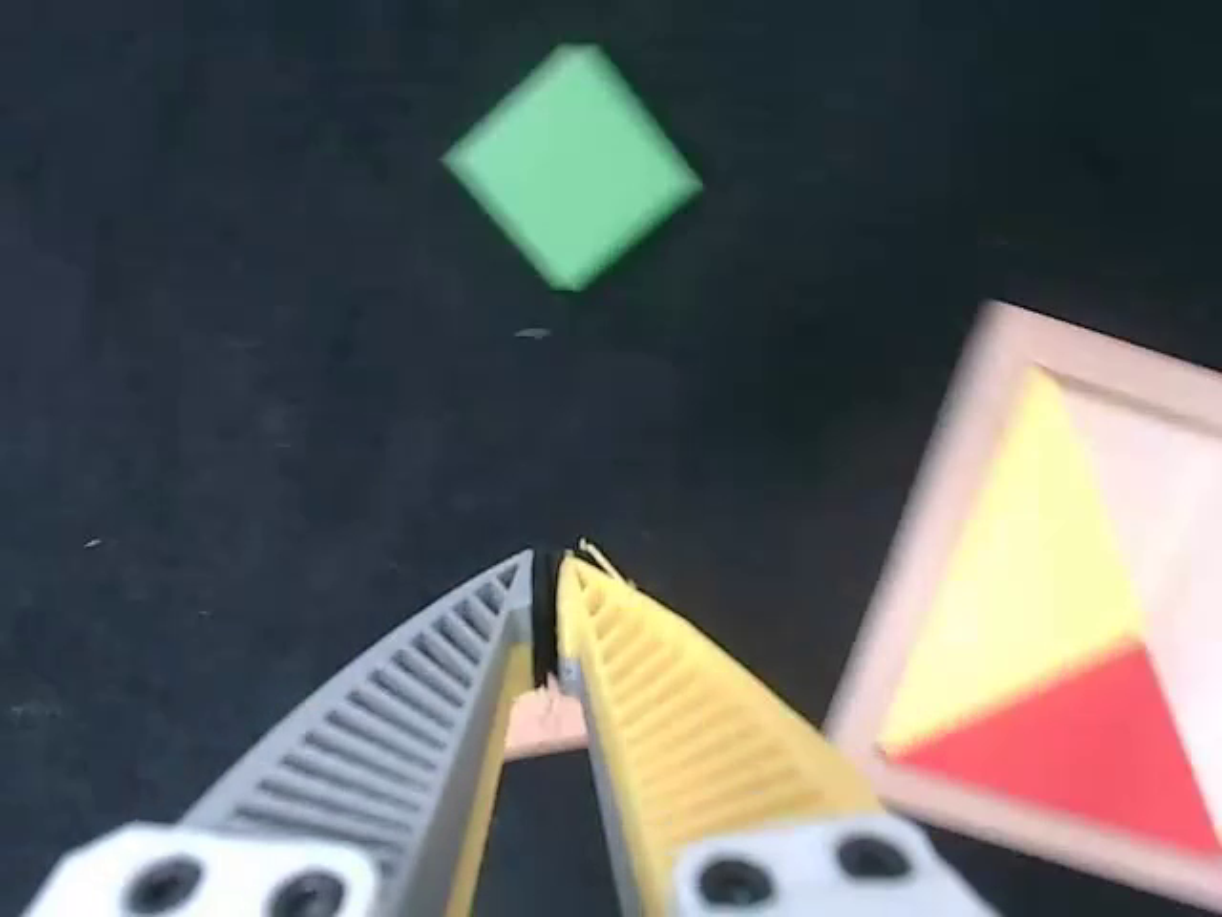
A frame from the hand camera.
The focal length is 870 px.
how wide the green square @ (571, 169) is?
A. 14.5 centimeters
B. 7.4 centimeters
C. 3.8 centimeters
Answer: C
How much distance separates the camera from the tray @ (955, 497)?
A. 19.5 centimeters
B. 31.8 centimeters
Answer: A
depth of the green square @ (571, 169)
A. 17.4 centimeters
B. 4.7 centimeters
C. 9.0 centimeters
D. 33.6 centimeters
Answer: A
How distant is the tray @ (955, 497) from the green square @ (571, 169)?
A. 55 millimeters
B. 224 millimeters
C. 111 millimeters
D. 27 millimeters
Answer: C
